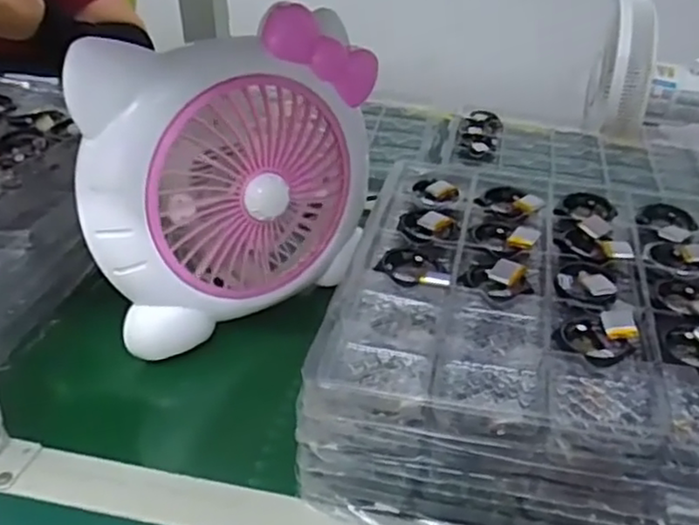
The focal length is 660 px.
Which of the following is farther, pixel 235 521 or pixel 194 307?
pixel 194 307

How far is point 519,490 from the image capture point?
396mm

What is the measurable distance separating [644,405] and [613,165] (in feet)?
2.054

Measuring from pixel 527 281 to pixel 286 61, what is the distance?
25.8cm

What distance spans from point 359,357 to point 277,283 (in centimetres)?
19.3

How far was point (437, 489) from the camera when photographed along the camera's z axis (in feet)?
1.361

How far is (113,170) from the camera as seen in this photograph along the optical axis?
507 millimetres

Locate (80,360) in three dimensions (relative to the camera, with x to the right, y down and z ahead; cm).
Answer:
(-25.2, 9.5, 65.9)

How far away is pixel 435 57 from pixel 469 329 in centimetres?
129.3

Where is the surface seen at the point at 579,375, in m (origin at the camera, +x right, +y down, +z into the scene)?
(0.151, 0.074, 0.413)

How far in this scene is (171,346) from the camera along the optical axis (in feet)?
1.899

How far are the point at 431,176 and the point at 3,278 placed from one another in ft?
1.198

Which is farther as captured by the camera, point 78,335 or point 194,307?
point 78,335

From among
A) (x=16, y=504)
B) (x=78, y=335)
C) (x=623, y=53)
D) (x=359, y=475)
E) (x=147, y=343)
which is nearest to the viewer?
(x=359, y=475)

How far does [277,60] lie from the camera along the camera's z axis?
53.7cm

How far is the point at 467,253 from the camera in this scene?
515mm

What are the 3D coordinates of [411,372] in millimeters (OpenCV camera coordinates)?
(42, 73, 428)

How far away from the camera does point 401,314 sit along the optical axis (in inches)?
18.65

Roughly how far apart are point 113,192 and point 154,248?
50mm

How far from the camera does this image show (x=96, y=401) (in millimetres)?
665

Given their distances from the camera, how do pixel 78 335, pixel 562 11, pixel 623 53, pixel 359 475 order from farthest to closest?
1. pixel 562 11
2. pixel 623 53
3. pixel 78 335
4. pixel 359 475

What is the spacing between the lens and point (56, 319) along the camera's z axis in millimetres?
627

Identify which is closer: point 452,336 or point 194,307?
point 452,336
